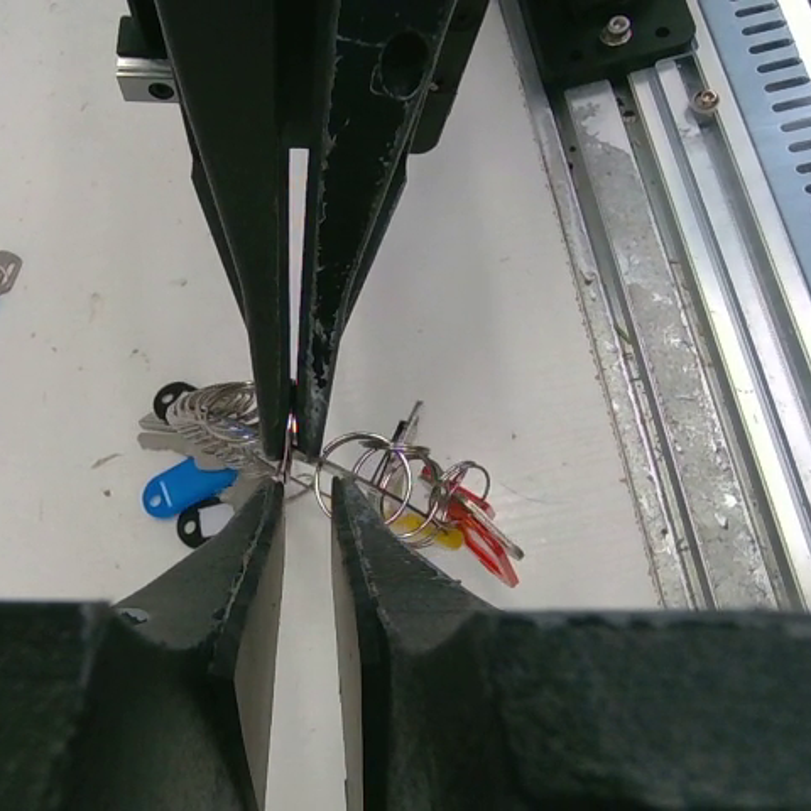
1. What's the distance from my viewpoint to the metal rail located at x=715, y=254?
28.7 cm
